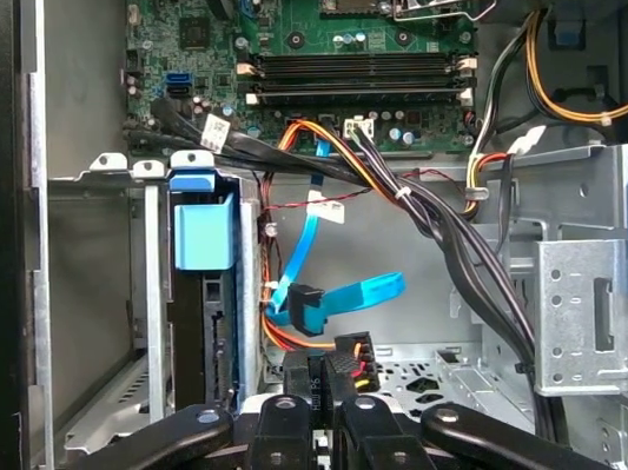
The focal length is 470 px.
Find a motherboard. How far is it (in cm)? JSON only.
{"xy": [264, 27], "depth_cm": 32.8}
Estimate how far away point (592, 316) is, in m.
0.180
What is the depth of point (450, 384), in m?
0.290
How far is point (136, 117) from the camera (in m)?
0.322
